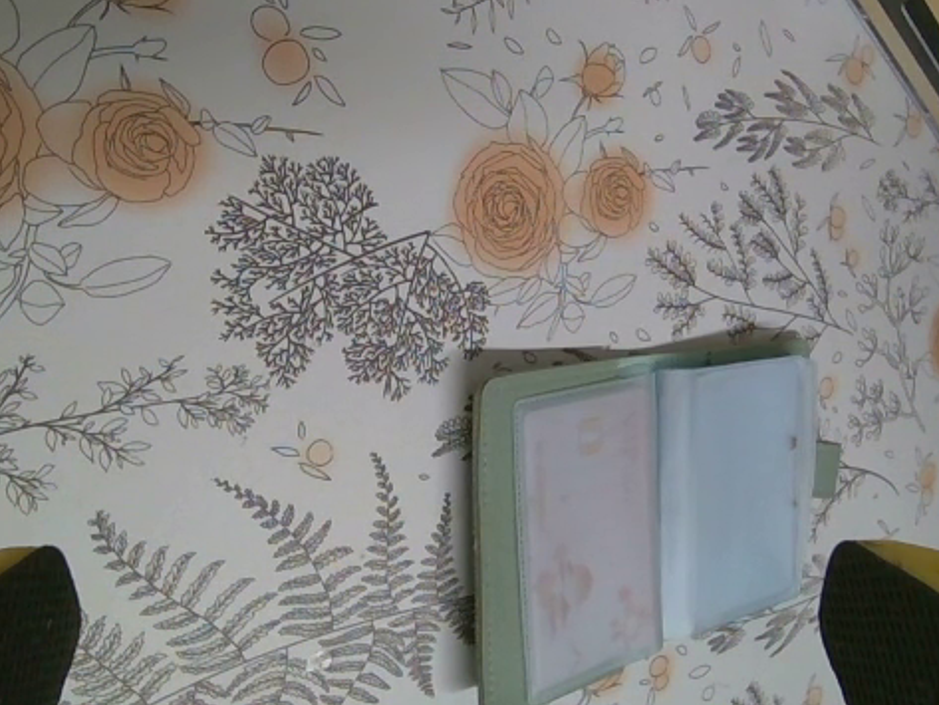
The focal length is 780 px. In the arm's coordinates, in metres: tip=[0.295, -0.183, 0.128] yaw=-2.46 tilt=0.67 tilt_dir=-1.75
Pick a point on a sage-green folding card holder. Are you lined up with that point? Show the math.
Sage-green folding card holder: at (507, 694)
Going straight down, the gripper lands at: (208, 426)
Offset right in the image ≈ 0.082 m
Offset up in the image ≈ -0.087 m
Image right, in the arm's axes = (cos(yaw), sin(yaw)) = (cos(-2.46), sin(-2.46)) = (-0.777, -0.630)
Image up, in the arm's axes = (-sin(yaw), cos(yaw)) = (0.630, -0.777)
Move = offset right · image right + offset up · image up = 0.082 · (-0.777, -0.630) + (-0.087) · (0.630, -0.777) = (-0.119, 0.016) m
New position = tip + move = (0.295, -0.183) + (-0.119, 0.016) = (0.176, -0.167) m
Length of the move = √((-0.119)² + 0.016²) = 0.120 m
Lined up (within 0.02 m)? 0.120 ≥ 0.02, so no
